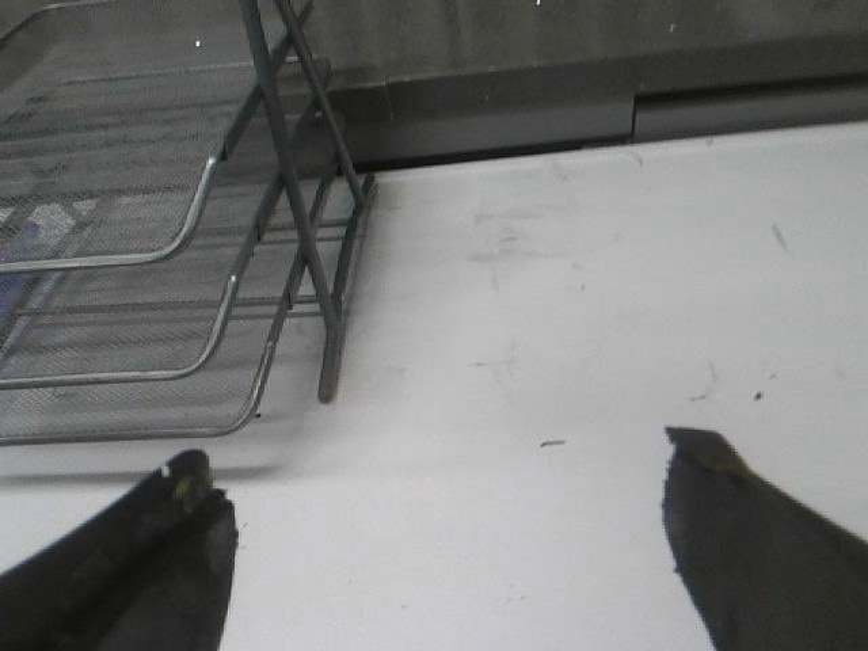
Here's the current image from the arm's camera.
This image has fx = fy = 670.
[request] The distance from the gripper fingertips to the rack seen at 170,145 is what? A rough figure will do.
[reply] 37 cm
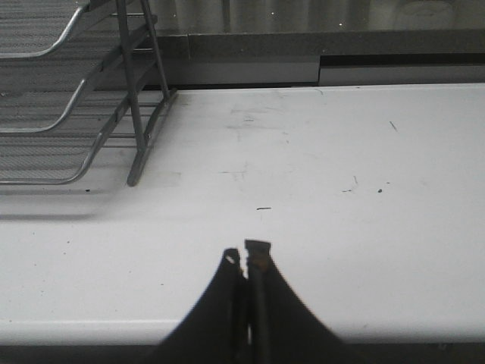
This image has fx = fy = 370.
[request] The distance from the gripper fingertips to the rack seen at 57,119 is what? A rough figure will do.
[reply] 28 cm
